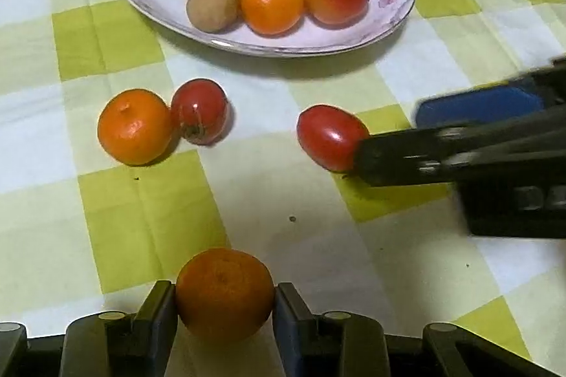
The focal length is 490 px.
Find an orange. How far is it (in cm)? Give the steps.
Location: (223, 290)
Edge pixels: (224, 248), (224, 342)
Span in pixels = 342 − 248 = 94 px
Real span ≈ 2.9 cm
Distance from the camera = focal length × real span / span in pixels = 490 × 2.9 / 94 = 15.1 cm
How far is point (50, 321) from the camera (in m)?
0.173
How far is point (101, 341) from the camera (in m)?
0.093
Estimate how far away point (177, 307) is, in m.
0.146
